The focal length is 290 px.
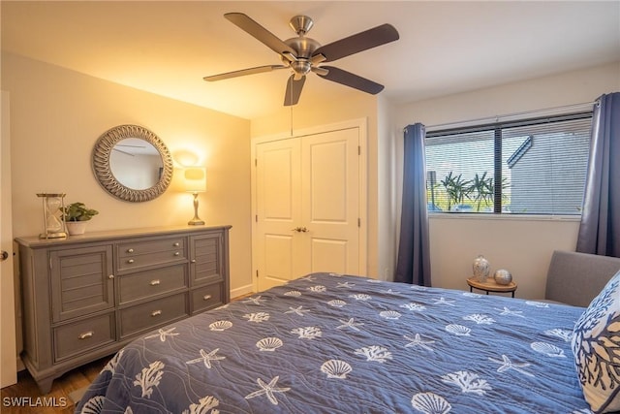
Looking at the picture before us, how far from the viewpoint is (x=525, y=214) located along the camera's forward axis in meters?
2.80

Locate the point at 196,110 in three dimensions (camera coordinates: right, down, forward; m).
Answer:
(-1.35, -1.15, 3.42)

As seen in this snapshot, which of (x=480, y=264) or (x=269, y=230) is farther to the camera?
(x=269, y=230)

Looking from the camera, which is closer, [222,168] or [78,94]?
[78,94]

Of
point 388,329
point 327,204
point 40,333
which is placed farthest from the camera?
point 327,204

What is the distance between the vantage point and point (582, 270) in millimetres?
2168

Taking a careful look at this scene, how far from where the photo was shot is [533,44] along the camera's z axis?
2.10 m

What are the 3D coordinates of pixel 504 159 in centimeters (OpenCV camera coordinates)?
(196, -48, 291)

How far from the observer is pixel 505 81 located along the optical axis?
278 centimetres

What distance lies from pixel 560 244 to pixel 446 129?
1.53 meters

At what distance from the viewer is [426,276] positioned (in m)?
3.11

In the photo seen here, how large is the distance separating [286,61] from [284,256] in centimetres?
257

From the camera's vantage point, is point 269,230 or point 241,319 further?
point 269,230

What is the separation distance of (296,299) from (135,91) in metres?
2.64

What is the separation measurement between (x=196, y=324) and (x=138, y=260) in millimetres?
1421

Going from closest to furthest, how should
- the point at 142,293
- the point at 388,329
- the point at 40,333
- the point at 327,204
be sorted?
the point at 388,329 < the point at 40,333 < the point at 142,293 < the point at 327,204

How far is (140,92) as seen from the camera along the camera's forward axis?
2912mm

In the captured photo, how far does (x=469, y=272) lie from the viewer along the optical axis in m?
3.05

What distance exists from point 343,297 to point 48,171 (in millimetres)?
2534

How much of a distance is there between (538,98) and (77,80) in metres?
4.13

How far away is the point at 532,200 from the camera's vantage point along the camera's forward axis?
277cm

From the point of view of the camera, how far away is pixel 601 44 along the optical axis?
212 cm

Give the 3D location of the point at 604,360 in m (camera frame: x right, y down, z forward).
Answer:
(0.79, 0.41, 0.78)
